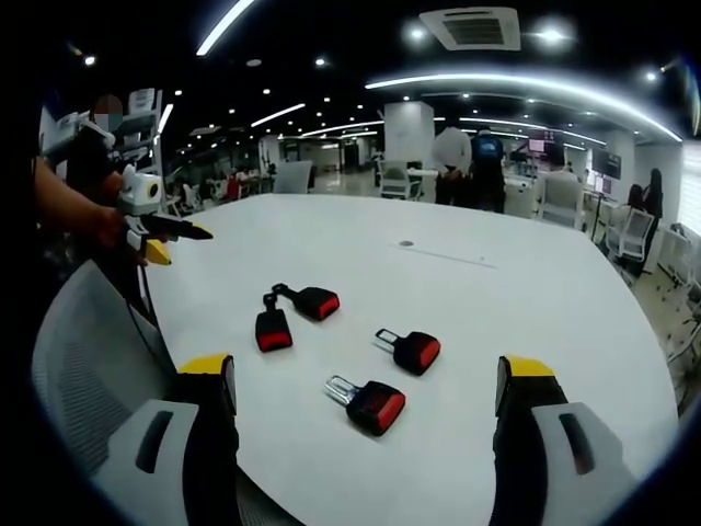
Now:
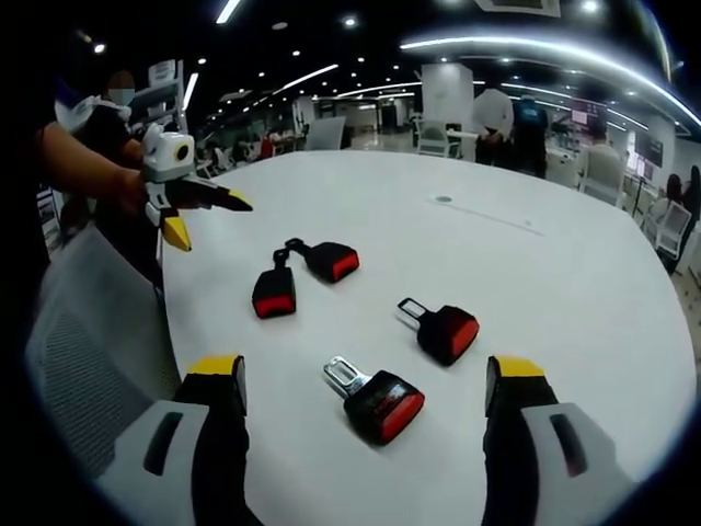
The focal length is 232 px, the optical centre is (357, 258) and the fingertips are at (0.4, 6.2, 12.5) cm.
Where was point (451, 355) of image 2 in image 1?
[421, 368]
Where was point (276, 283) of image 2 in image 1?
[273, 322]
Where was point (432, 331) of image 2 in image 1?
[404, 352]
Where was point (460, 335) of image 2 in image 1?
[426, 353]
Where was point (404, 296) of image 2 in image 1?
[380, 327]
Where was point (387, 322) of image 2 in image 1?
[367, 348]
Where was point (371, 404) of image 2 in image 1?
[366, 405]
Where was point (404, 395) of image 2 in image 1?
[390, 395]
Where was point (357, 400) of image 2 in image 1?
[355, 403]
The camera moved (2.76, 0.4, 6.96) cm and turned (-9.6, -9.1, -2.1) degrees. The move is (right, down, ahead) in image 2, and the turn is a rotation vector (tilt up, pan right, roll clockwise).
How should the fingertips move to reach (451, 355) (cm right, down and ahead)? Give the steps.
Match in image 1: (421, 368)
Lens distortion: too large to triangulate
Estimated depth ≈ 18.1 cm
Right of the camera ≈ 8.4 cm
Down from the camera ≈ 8.6 cm
Offset = (right, down, depth) - fingertips = (8.4, 8.6, 18.1) - (0.4, 6.2, 12.5) = (8.0, 2.4, 5.6) cm
Between the fingers? no
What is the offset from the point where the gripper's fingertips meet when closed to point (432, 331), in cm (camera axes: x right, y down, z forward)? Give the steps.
Match in image 1: (404, 352)
Lens distortion: too large to triangulate
Estimated depth ≈ 19.8 cm
Right of the camera ≈ 6.8 cm
Down from the camera ≈ 6.7 cm
Offset = (right, down, depth) - fingertips = (6.8, 6.7, 19.8) - (0.4, 6.2, 12.5) = (6.4, 0.5, 7.3) cm
Between the fingers? no
